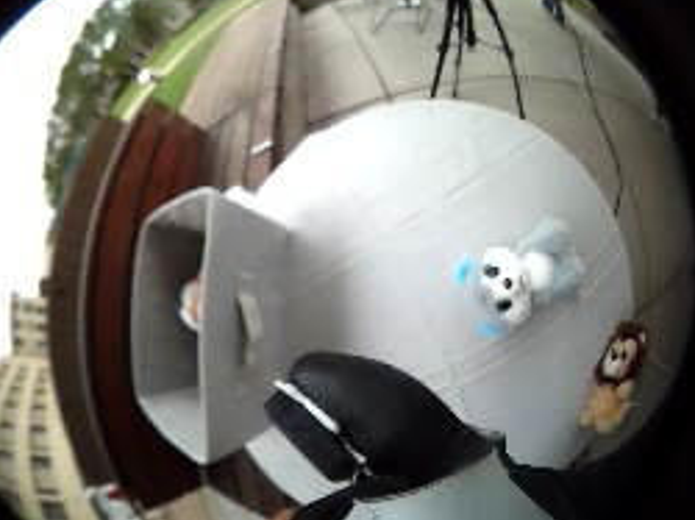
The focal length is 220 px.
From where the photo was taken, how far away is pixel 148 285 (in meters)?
0.27

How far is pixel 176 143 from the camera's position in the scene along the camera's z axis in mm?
840

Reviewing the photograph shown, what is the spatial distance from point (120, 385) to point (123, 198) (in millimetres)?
851

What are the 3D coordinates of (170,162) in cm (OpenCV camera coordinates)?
(-91.1, -52.4, 81.2)

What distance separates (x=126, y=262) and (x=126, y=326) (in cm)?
28.6

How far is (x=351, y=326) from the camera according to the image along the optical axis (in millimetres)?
298

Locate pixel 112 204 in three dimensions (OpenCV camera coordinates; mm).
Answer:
(-995, -229, 543)

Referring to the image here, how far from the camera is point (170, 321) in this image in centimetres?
30.8

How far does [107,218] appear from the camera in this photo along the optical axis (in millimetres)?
522

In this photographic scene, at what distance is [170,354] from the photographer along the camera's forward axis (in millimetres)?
299

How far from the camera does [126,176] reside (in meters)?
0.59

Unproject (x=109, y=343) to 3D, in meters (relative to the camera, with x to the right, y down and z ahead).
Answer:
(-0.906, 0.386, 0.488)

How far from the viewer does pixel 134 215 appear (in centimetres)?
64.0

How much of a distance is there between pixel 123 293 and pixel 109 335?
195 mm

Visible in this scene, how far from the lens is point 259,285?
268 millimetres
